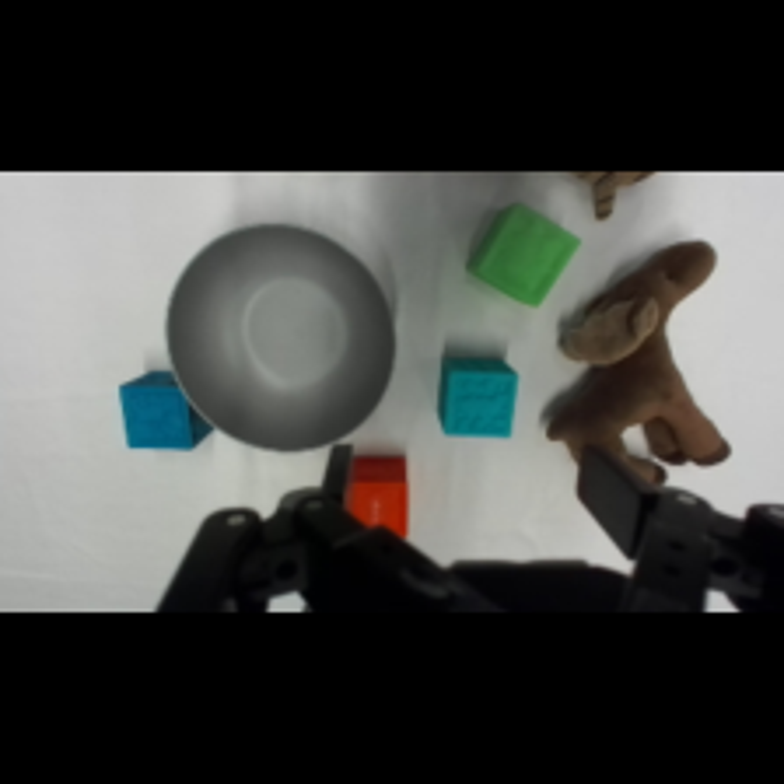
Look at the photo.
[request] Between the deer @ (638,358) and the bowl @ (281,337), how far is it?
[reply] My estimate is 11.9 inches.
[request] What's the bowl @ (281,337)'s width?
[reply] Somewhere near 6.9 inches.
